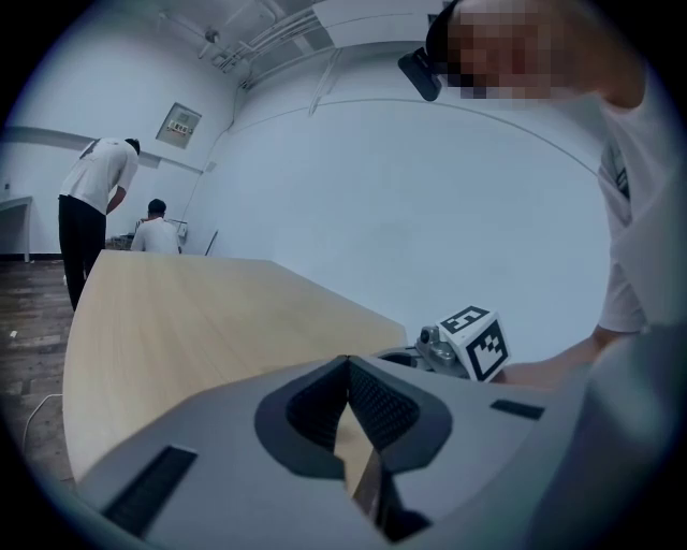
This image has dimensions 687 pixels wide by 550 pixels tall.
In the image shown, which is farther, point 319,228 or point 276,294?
point 319,228

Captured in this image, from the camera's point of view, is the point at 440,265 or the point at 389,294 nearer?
the point at 440,265

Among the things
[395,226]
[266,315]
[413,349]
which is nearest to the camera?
[413,349]

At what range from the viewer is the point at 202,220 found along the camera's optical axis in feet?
5.556

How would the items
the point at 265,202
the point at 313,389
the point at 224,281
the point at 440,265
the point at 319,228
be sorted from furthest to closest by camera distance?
the point at 265,202 > the point at 319,228 > the point at 440,265 > the point at 224,281 > the point at 313,389

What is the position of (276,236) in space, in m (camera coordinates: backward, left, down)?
(-1.151, 0.508, -0.291)

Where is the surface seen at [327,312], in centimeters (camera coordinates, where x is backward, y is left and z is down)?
(-66.3, 6.6, 15.3)

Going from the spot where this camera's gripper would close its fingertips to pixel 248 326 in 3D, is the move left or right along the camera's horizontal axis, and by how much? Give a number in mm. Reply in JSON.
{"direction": "left", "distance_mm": 256}

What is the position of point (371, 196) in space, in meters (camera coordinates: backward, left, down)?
(-0.855, -0.159, -0.451)

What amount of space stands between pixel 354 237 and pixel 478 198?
0.694m

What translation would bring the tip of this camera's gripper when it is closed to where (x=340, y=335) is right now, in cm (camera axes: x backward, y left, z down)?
(-41.3, 1.8, 14.9)

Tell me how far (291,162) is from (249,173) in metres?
0.573

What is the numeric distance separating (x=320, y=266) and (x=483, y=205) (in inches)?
38.24

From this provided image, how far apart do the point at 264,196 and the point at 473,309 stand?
4.947ft

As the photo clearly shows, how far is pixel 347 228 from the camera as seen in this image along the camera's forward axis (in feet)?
3.024

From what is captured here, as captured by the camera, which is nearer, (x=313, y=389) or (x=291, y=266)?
(x=313, y=389)

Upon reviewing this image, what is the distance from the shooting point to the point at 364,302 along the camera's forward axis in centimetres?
89.7

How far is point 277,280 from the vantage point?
2.612 feet

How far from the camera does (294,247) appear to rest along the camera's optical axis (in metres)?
1.082

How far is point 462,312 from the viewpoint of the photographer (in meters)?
0.199

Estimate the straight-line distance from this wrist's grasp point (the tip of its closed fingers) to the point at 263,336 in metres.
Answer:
0.342

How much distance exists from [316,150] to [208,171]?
201.2 centimetres

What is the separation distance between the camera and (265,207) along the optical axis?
3.933 ft

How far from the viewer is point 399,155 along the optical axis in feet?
2.544

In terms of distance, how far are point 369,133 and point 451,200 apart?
0.668m

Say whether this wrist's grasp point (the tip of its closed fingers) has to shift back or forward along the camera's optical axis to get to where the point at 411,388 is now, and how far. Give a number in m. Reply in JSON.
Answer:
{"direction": "back", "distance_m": 0.043}

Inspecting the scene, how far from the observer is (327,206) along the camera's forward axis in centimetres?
97.0
